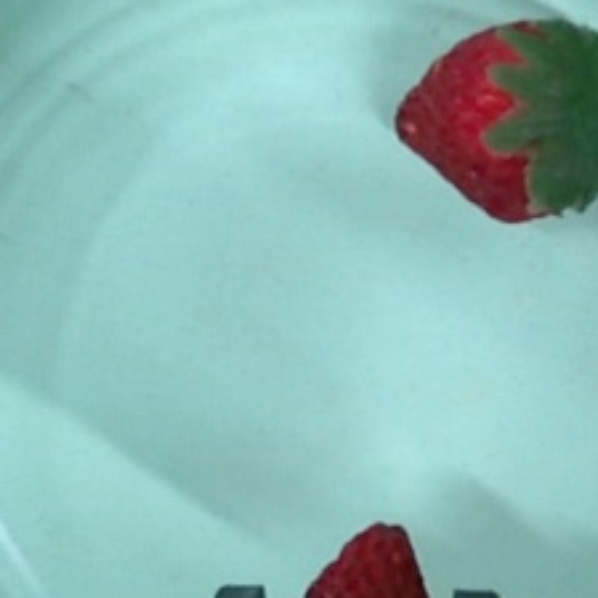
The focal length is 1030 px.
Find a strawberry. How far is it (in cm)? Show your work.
Pixel: (514, 112)
Edges: (462, 189), (597, 35)
Apparent size = √((597 − 462)² + (189 − 35)²) = 205 px
Actual size ≈ 3.1 cm
Depth = focal length × actual size / apparent size = 1030 × 3.1 / 205 = 15.6 cm
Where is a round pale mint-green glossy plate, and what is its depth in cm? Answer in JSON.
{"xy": [142, 325], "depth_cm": 19.1}
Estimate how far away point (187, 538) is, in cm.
20.4
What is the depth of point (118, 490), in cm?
20.3
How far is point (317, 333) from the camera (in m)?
0.188
